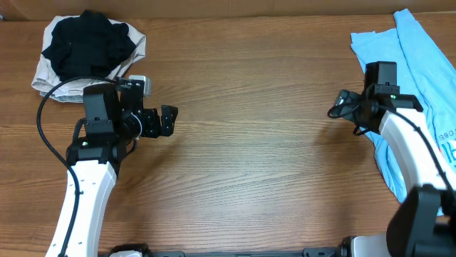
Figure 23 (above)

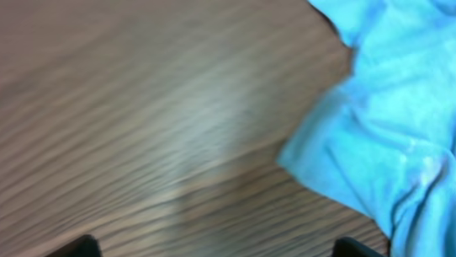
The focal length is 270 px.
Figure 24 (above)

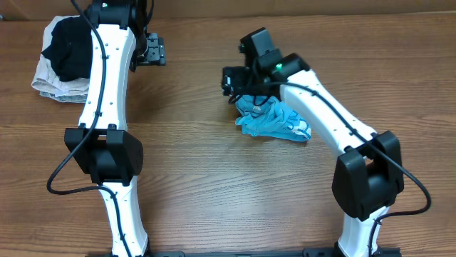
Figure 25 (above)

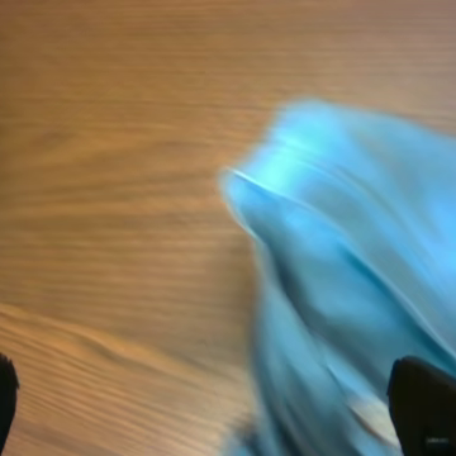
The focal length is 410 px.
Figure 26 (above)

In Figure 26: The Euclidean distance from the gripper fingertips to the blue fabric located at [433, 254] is 13.9 centimetres.
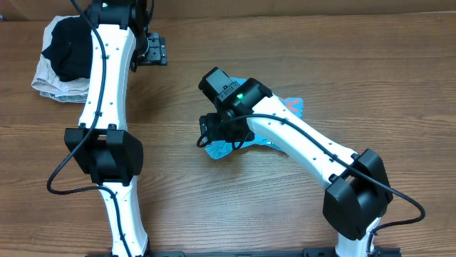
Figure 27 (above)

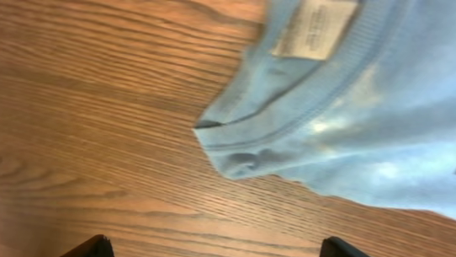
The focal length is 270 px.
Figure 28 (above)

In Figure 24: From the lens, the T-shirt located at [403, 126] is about 17.4 centimetres away.
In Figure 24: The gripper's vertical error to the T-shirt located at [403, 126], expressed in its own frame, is 1.3 centimetres up.
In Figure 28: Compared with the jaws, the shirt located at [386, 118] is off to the right.
